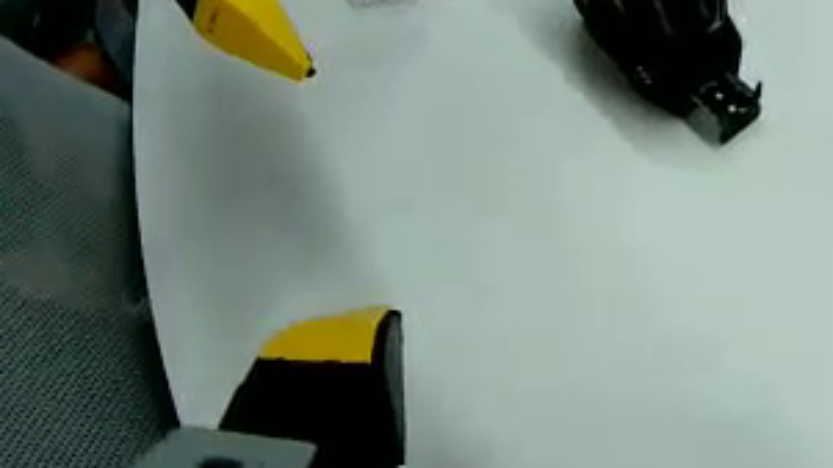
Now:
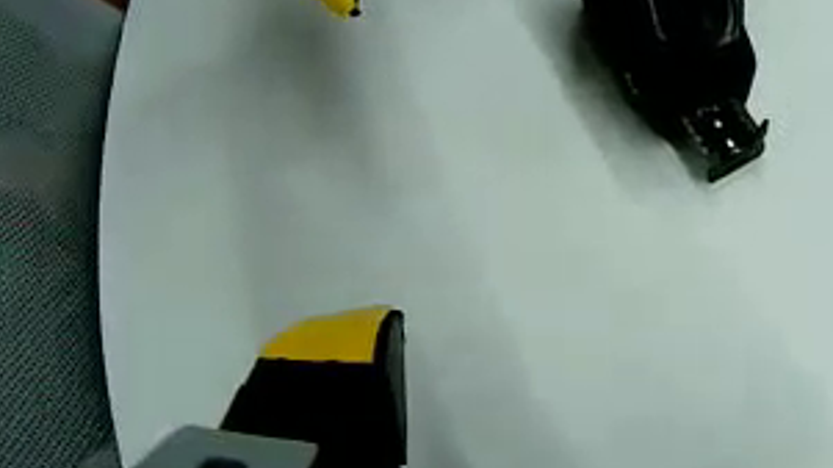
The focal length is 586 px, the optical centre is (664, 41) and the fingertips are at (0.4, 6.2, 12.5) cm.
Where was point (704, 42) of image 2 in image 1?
[700, 29]
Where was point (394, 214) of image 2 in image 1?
[429, 230]
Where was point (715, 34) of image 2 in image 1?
[708, 21]
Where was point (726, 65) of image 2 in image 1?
[719, 45]
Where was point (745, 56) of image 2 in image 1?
[733, 37]
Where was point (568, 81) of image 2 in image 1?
[582, 84]
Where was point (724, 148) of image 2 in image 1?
[729, 113]
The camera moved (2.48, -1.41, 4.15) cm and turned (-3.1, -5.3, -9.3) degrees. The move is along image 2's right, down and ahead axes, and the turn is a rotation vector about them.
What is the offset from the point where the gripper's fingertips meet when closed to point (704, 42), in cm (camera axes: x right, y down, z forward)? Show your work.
Same point in image 1: (700, 29)
Lens distortion: small
Without the rotation = (700, 29) rotated by (3.1, 5.3, 9.3) degrees = (759, 8)
Shift in x = 759 − 704 = 55 px
Pixels from centre = 759 − 664 = 95 px
Depth = (focal length × move right − pixels from centre × move ahead) / shift = (586 × 2.48 − 95 × 4.15) / 55 = (1453.28 − 394.25) / 55 = 1059.03 / 55 = 19.3 cm
Right of the camera = (x − centre x) × depth / focal length = (704 − 664) × 19.3 / 586 = 1.3 cm
Down from the camera = (y − centre y) × depth / focal length = (42 − 41) × 19.3 / 586 = 0.0 cm
From the fingertips = (right, down, depth) − fingertips = (1.3, 0.0, 19.3) − (0.4, 6.2, 12.5) = (0.9, -6.2, 6.8) cm
Between the fingers? no
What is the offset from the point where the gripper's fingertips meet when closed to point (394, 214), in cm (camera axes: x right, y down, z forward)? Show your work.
Same point in image 1: (429, 230)
Lens distortion: too large to triangulate
Depth by eye ≈ 20.1 cm
Right of the camera ≈ -10.4 cm
Down from the camera ≈ 6.6 cm
From the fingertips = (right, down, depth) − fingertips = (-10.4, 6.6, 20.1) − (0.4, 6.2, 12.5) = (-10.8, 0.4, 7.6) cm
Between the fingers? no
